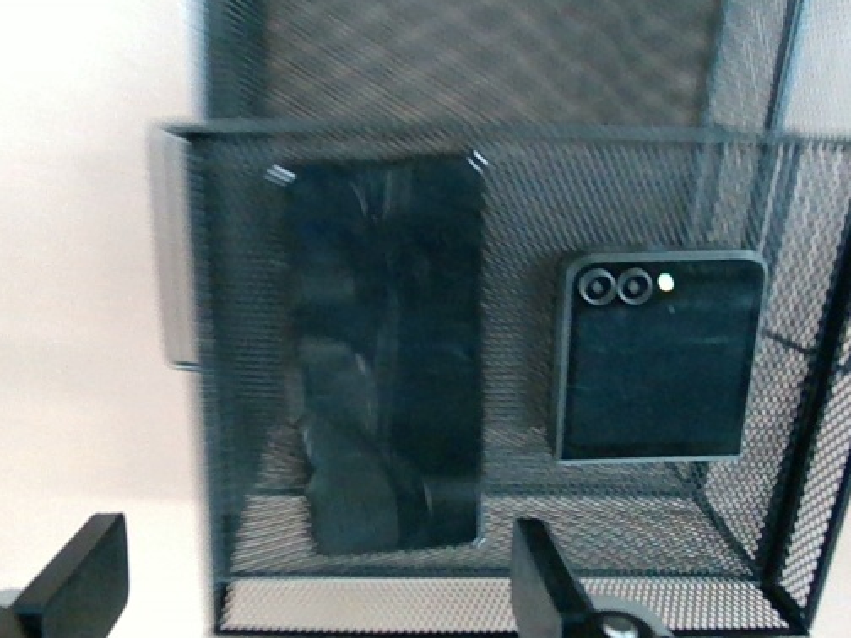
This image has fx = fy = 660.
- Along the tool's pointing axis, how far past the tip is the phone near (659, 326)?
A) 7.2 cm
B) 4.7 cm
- A
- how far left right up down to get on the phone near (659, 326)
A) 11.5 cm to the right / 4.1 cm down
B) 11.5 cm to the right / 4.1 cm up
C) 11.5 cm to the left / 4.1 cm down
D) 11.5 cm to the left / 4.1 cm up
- B
